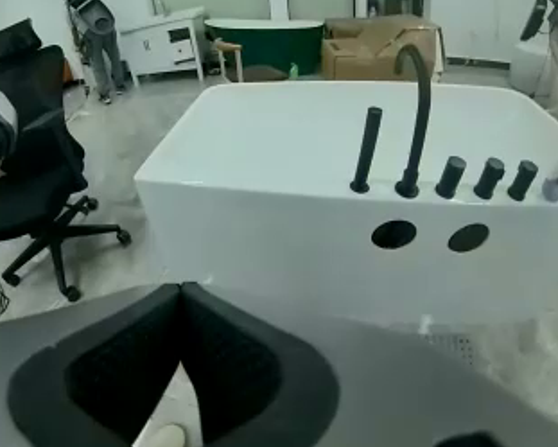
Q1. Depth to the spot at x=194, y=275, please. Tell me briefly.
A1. Somewhere near 98 centimetres.

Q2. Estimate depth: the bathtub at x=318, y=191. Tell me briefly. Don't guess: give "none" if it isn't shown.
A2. I'd say 64 centimetres.

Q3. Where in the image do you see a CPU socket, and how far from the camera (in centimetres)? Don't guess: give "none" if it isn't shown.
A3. none

